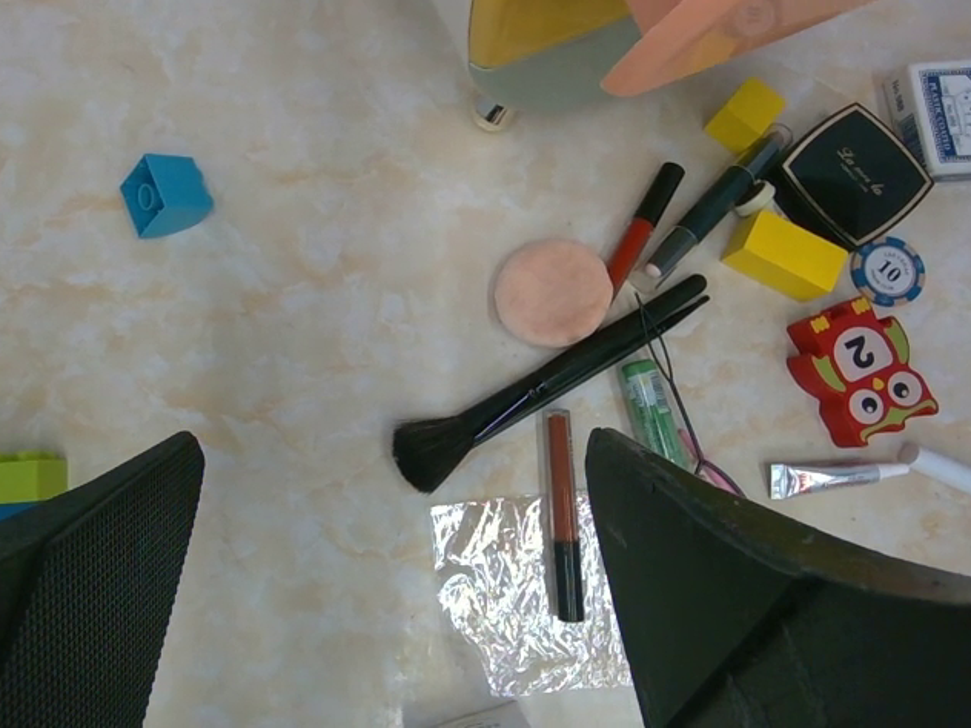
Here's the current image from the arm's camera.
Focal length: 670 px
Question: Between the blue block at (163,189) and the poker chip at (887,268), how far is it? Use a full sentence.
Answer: As the crow flies, the poker chip at (887,268) to the blue block at (163,189) is 15.3 in.

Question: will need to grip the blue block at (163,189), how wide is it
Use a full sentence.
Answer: A gripper closing on the blue block at (163,189) needs an opening of about 1.7 in.

